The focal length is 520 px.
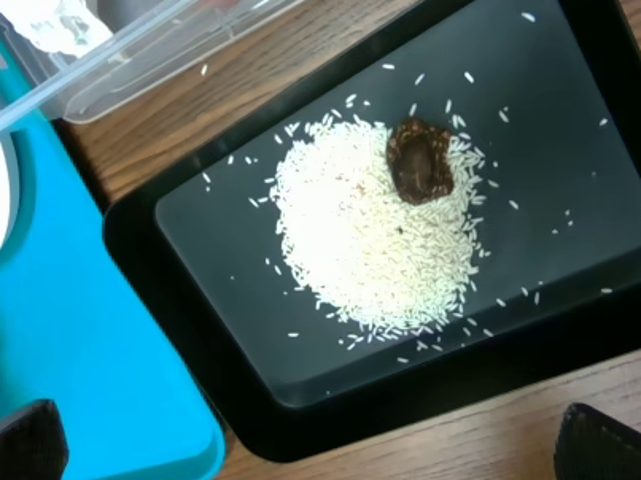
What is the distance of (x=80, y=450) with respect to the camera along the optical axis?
1.347 ft

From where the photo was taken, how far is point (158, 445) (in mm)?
390

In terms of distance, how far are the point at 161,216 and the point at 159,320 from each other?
64 mm

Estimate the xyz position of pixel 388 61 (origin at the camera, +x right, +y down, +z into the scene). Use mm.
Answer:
(34, -89, 258)

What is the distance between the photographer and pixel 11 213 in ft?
1.083

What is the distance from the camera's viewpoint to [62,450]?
3.69 inches

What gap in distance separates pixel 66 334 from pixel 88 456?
0.115 m

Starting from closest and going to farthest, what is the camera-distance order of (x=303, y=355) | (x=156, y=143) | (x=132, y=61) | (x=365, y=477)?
(x=132, y=61) < (x=156, y=143) < (x=303, y=355) < (x=365, y=477)

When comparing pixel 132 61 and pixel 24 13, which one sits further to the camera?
pixel 132 61

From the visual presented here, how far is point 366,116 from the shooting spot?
0.884 ft

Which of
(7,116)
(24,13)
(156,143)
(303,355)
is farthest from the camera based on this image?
(303,355)

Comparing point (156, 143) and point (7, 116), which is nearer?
point (7, 116)

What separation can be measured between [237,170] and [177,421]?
0.201 metres

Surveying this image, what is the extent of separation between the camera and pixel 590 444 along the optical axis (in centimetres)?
8.5

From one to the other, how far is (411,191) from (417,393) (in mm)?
124

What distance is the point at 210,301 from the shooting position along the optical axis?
331mm

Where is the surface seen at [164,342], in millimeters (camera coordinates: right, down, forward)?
(-108, 71, 353)

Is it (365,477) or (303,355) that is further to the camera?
(365,477)

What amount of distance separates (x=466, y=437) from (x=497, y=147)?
0.608ft

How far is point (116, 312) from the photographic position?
1.159 ft

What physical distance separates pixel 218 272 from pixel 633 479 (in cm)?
27.1

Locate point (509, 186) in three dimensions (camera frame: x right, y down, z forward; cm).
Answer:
(9.7, -2.7, 26.7)

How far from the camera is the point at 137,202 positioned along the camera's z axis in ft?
0.977
